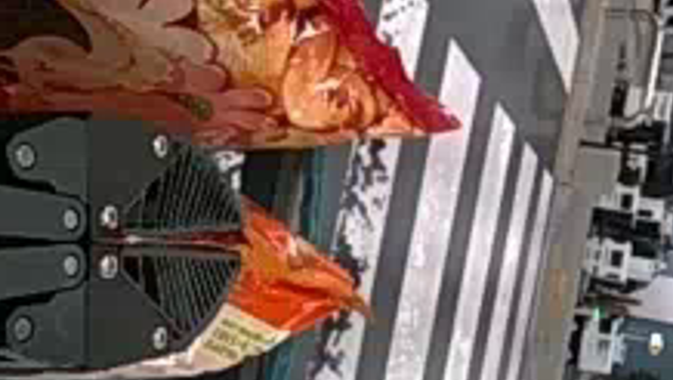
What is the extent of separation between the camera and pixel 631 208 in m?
8.39

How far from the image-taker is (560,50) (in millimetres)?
5424

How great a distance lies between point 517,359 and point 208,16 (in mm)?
5904

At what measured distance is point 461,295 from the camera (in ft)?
12.58

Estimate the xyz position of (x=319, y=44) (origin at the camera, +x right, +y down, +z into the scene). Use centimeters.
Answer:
(-0.4, -4.4, 21.3)

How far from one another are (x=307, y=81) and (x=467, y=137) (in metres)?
3.42

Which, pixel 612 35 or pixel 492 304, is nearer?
pixel 492 304

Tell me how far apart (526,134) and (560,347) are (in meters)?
2.97

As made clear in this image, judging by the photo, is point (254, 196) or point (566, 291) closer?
point (254, 196)

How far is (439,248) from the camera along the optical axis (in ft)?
11.09

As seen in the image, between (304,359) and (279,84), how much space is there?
2157 mm

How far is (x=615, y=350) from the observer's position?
8.65 metres

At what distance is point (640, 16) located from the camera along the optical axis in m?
6.25

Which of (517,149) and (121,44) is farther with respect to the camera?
(517,149)

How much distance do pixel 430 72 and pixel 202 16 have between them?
9.321ft

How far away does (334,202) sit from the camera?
231.7 cm

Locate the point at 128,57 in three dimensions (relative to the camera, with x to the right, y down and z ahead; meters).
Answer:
(-0.055, -0.035, 0.196)

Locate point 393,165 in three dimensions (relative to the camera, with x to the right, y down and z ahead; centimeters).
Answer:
(23.8, -9.7, 272.4)

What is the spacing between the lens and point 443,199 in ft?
10.87

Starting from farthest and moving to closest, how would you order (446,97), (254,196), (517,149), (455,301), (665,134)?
(665,134), (517,149), (455,301), (446,97), (254,196)

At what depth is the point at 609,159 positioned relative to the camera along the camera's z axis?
6.28 metres

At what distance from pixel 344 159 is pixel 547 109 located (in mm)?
3512

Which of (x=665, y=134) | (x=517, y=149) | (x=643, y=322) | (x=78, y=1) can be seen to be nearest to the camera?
(x=78, y=1)
